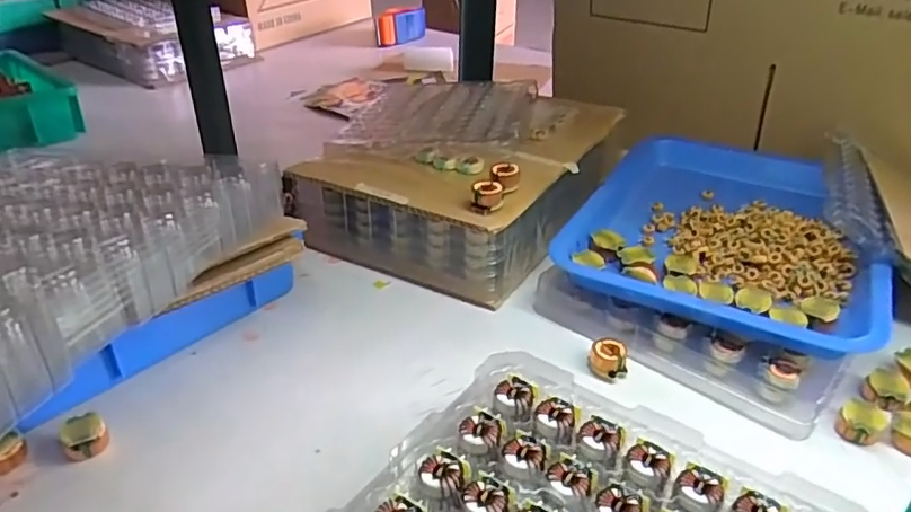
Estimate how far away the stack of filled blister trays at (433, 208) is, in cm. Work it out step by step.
Opposite edges: (285, 174), (605, 174)
Actual span ~ 35.9 cm
Apparent span = 605 - 285 = 320 px
Focal length ~ 640 px
Depth = focal length * actual span / apparent span = 640 * 35.9 / 320 = 71.8 cm
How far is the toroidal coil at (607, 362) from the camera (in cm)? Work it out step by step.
Opposite edges: (607, 337), (607, 381)
Actual span ~ 3.5 cm
Apparent span = 381 - 337 = 44 px
Depth = focal length * actual span / apparent span = 640 * 3.5 / 44 = 50.9 cm
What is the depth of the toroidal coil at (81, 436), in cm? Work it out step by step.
Opposite edges: (60, 444), (108, 428)
Actual span ~ 3.5 cm
Apparent span = sqrt((108 - 60)**2 + (444 - 428)**2) = 51 px
Depth = focal length * actual span / apparent span = 640 * 3.5 / 51 = 43.9 cm
